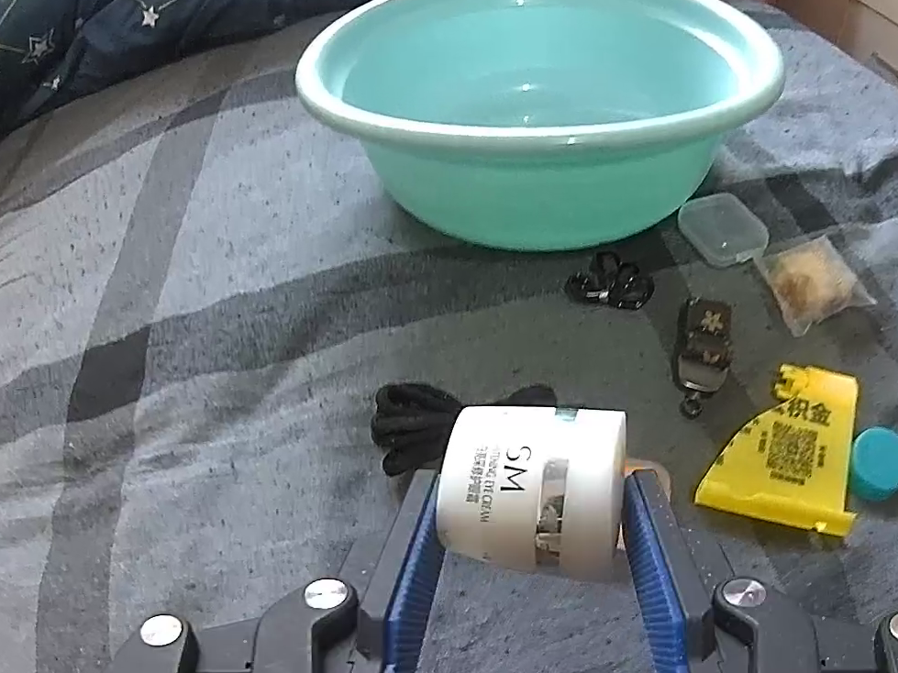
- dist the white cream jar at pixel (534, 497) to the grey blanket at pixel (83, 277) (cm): 37.8
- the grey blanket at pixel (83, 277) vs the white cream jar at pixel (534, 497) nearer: white cream jar
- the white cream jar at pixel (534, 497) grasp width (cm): 3.7
